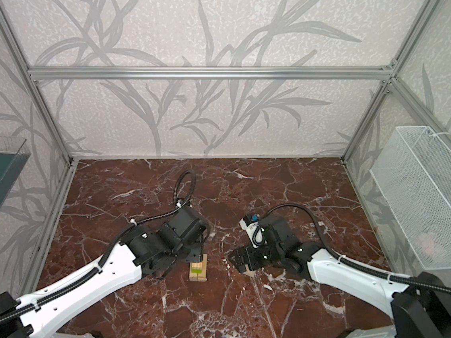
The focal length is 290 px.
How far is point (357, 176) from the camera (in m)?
1.221
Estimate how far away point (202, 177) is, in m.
1.180
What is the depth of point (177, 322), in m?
0.825
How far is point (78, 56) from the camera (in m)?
0.940
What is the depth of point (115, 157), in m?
1.273
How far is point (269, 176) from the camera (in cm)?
118.5
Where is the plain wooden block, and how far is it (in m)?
(193, 276), 0.884 m
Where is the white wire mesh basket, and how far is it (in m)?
(444, 216), 0.648 m
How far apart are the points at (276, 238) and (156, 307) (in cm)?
41.6
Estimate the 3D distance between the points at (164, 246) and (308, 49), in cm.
80.1
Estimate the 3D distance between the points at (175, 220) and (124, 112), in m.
0.684
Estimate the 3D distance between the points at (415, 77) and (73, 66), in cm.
108.5
